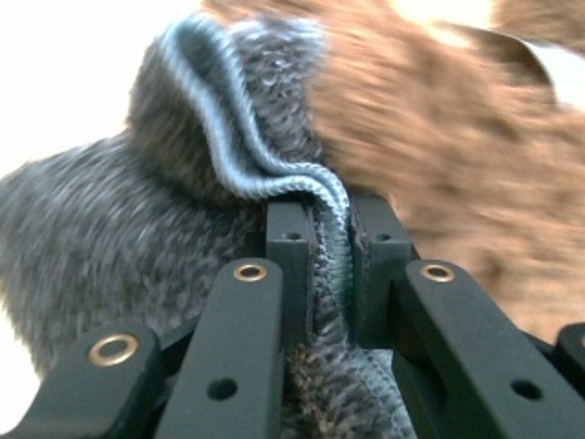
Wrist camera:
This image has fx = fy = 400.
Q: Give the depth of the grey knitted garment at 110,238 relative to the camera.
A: 118 mm
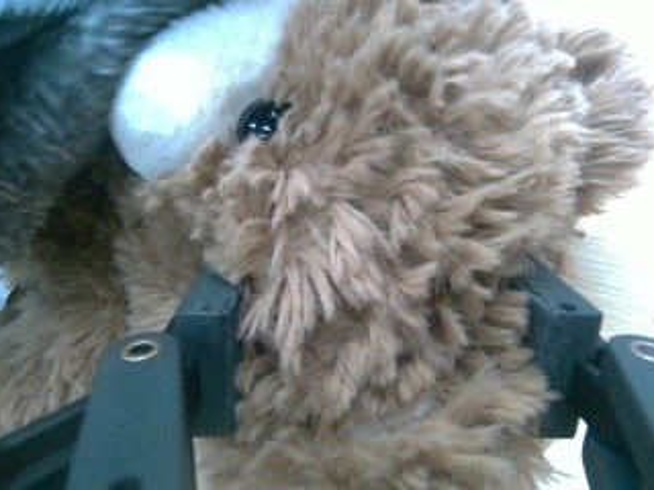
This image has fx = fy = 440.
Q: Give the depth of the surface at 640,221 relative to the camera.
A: 152 mm
